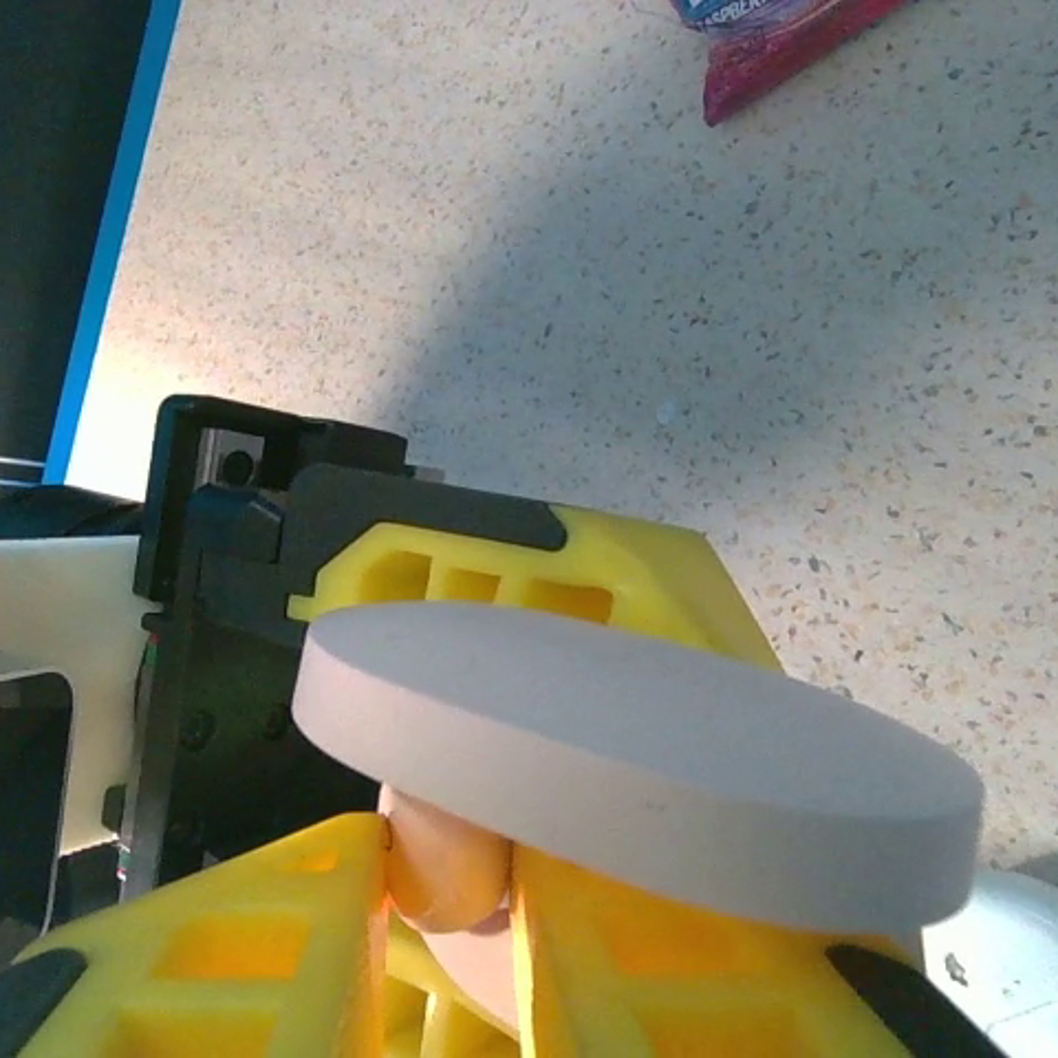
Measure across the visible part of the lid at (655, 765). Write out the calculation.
Physical size ≈ 5.3 cm
Edges: (299, 669), (976, 853)
Size in pixels = √((976 − 299)² + (853 − 669)²) = 702 px
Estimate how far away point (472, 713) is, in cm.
6.3
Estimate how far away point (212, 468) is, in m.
0.14
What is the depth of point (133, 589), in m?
0.14
